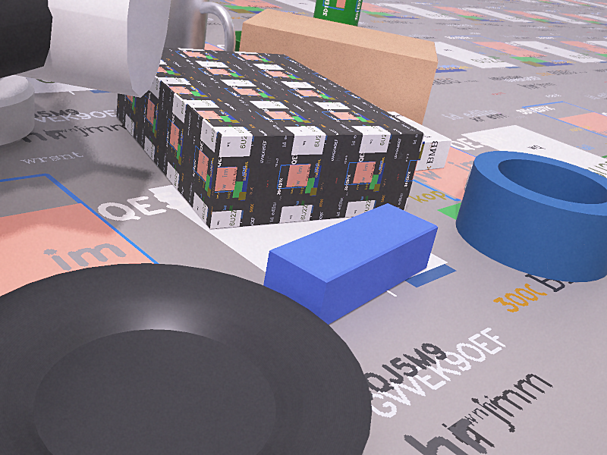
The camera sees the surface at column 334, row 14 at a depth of seventy-six centimetres.
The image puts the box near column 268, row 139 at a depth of forty centimetres.
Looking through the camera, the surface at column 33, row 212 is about thirty-nine centimetres away.
